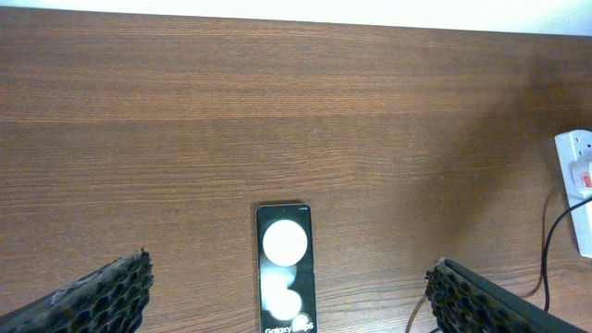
- What's the approach distance from the fingertips to the phone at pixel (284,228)? A rough figure will do. Say it as you would aloud.
- twenty-four centimetres
- Operator question: is the phone to the gripper's left in this view? Answer yes or no.
- yes
